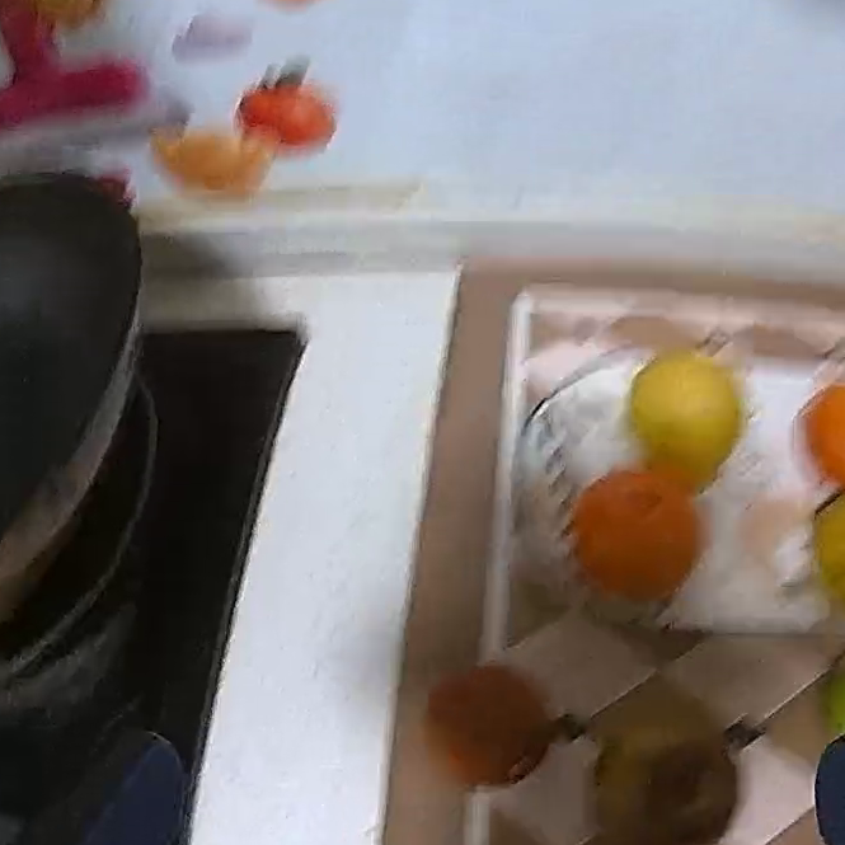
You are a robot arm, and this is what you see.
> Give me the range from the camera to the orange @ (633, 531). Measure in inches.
approx. 13.3 in
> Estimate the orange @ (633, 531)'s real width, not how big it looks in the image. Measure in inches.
approx. 2.3 in
